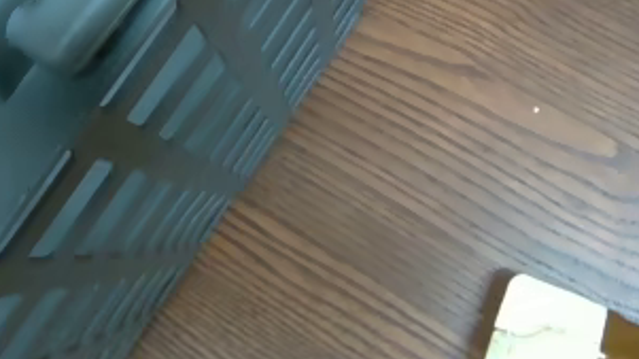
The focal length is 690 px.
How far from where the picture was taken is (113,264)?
21.0 cm

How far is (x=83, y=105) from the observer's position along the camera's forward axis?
9.6 cm

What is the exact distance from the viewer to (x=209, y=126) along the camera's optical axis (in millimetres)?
213

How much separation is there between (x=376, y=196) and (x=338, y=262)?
0.128 ft

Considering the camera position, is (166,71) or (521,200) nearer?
(166,71)

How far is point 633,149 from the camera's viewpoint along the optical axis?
346 millimetres

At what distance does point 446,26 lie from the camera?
366 millimetres

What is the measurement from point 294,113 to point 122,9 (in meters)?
0.26

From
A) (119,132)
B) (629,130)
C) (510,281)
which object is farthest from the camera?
(629,130)

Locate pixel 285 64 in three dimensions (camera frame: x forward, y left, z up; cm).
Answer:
(25.8, 1.3, 4.3)

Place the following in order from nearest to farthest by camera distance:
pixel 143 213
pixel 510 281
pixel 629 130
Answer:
pixel 143 213 → pixel 510 281 → pixel 629 130

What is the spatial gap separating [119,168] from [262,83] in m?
0.09

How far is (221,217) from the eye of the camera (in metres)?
0.36

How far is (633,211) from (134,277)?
240 millimetres

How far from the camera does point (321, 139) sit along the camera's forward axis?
0.37 m

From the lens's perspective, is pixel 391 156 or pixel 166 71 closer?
pixel 166 71

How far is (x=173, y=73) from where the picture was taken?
0.16 meters

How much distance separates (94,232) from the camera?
0.572 feet

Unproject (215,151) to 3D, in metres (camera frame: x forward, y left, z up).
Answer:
(0.242, 0.037, 0.010)

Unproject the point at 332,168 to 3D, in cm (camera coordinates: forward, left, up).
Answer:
(36.3, -0.6, 0.6)

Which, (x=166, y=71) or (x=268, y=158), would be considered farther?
(x=268, y=158)

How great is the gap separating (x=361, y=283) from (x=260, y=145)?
9.2cm

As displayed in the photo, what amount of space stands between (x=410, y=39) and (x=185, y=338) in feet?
0.64
